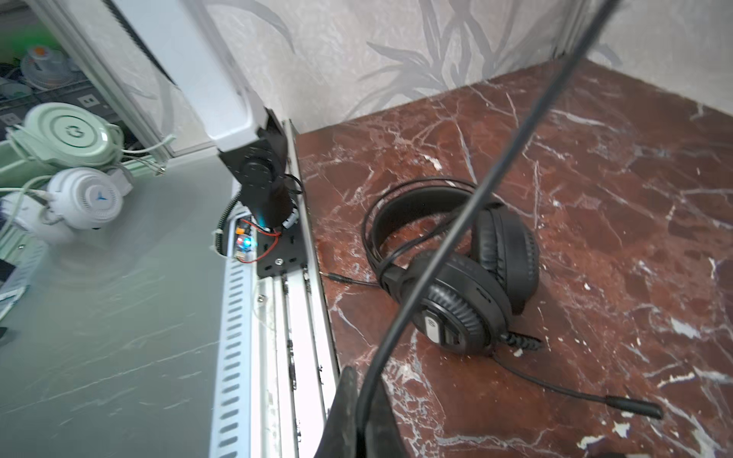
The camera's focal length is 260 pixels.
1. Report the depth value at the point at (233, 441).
The depth is 24.9cm.
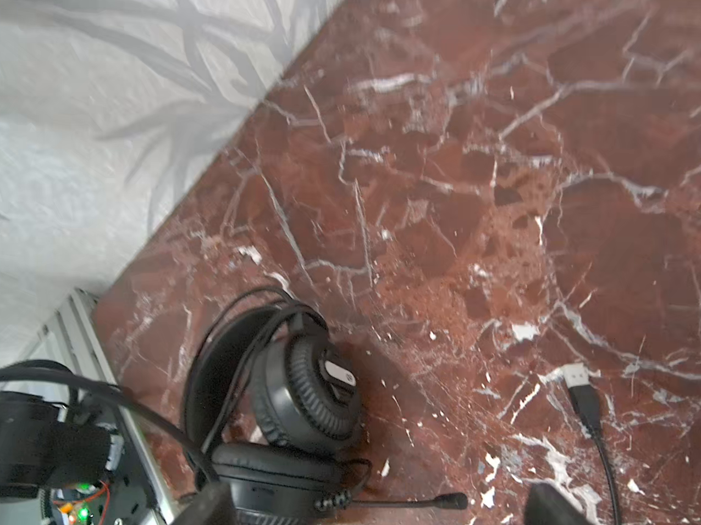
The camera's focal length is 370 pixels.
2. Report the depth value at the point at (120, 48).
The depth is 57.7cm.
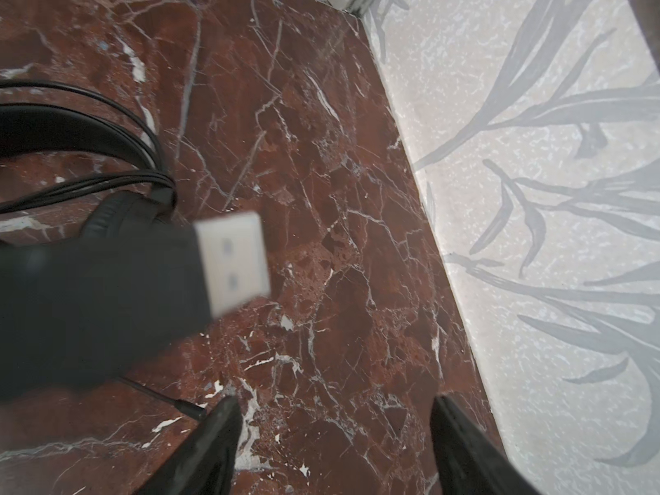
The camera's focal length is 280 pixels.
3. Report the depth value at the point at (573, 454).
The depth is 48.3cm.
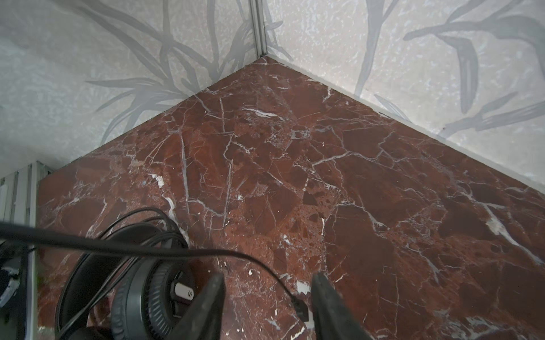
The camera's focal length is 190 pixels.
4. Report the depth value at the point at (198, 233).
The depth is 33.4cm.
